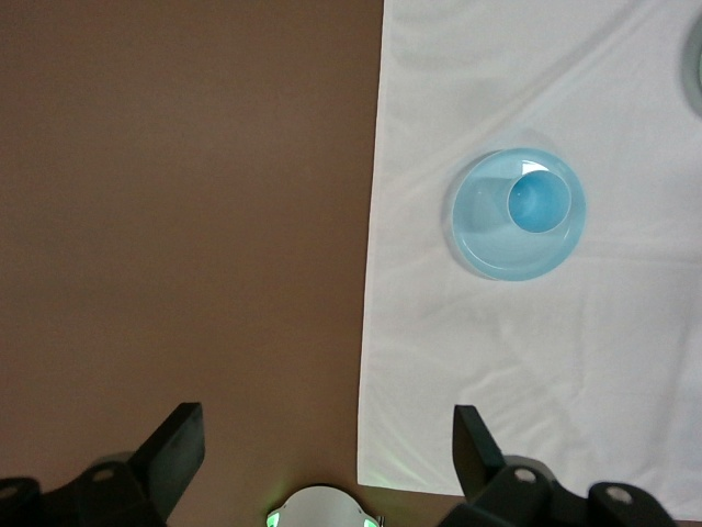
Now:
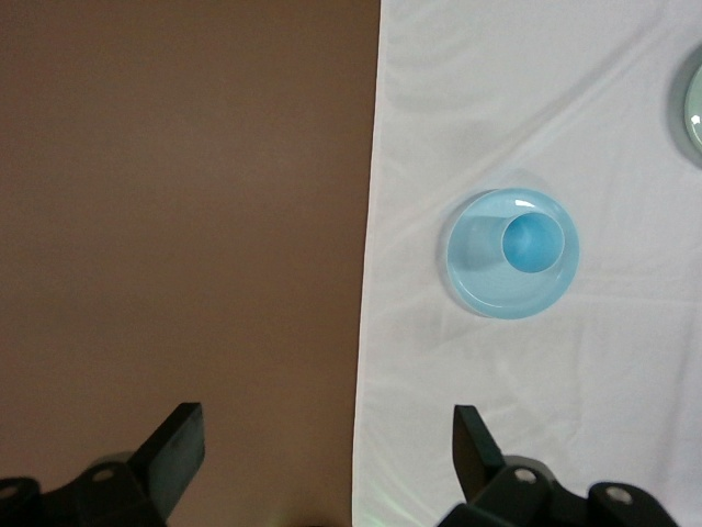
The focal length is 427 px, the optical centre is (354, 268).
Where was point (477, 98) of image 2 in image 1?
[485, 54]
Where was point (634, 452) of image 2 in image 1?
[635, 413]
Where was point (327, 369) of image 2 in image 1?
[332, 331]
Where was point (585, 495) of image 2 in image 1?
on the gripper
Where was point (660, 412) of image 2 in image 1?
[662, 373]
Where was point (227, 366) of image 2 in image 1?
[234, 328]
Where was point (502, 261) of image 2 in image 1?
[508, 222]
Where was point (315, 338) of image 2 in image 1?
[320, 301]
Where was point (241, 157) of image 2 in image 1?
[245, 118]
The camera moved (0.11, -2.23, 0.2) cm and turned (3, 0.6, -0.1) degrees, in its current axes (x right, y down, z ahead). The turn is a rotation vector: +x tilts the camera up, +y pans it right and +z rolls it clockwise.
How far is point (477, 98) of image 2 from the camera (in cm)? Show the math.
In image 1: (485, 54)
Lens distortion: small
Corrected for the turn = (485, 54) rotated by (-3, -0.6, 0.1) degrees = (477, 82)
Disparity in y = 82 − 98 = -16 px
Pixels from centre = 82 − 268 = -186 px
Depth = (focal length × move down − pixels from centre × move ahead) ÷ disparity = (427 × (-2.23) − (-186) × 0.2) ÷ (-16) = (-952.21 − (-37.2)) ÷ (-16) = -915.01 ÷ (-16) = 57.2 cm
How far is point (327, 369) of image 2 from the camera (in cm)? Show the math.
In image 1: (332, 331)
Lens distortion: small
Corrected for the turn = (332, 331) rotated by (-3, -0.6, 0.1) degrees = (327, 354)
Disparity in y = 354 − 369 = -15 px
Pixels from centre = 354 − 268 = 86 px
Depth = (focal length × move down − pixels from centre × move ahead) ÷ disparity = (427 × (-2.23) − 86 × 0.2) ÷ (-15) = (-952.21 − 17.2) ÷ (-15) = -969.41 ÷ (-15) = 64.6 cm
